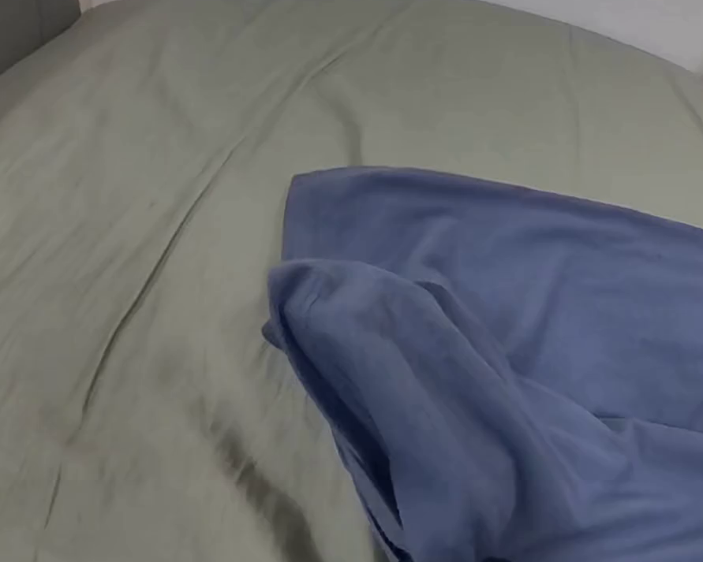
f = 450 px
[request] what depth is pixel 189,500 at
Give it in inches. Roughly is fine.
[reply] 7
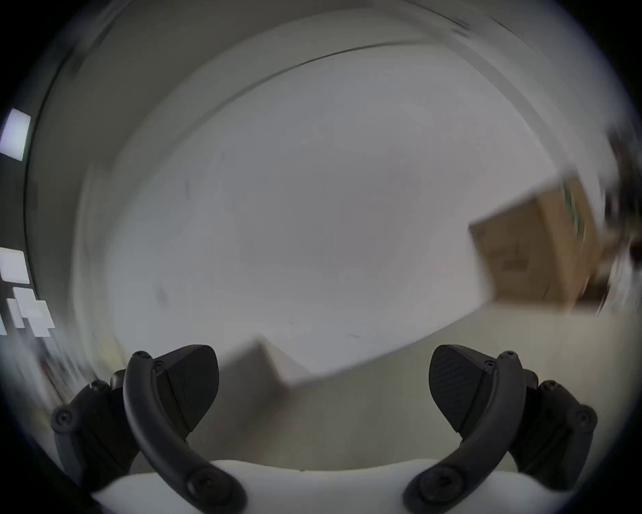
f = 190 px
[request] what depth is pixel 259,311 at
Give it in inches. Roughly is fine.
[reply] 49
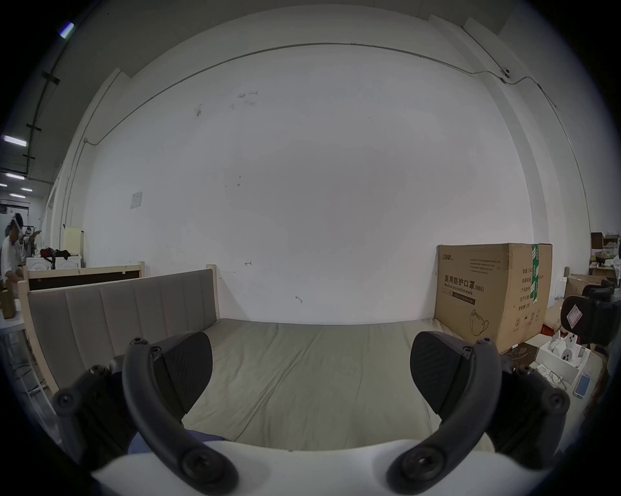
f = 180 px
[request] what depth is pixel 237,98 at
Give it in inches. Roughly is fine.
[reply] 47
